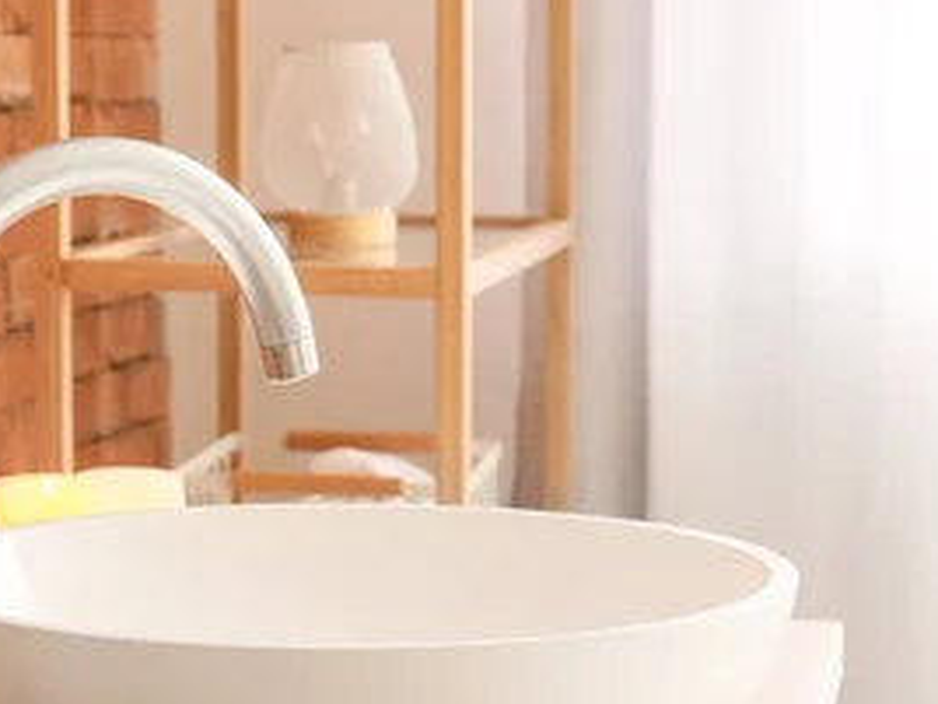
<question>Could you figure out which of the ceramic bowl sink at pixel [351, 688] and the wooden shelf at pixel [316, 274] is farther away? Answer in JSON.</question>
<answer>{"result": "wooden shelf"}</answer>
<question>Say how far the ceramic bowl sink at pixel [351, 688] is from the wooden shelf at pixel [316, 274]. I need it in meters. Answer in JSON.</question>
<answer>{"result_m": 1.18}</answer>
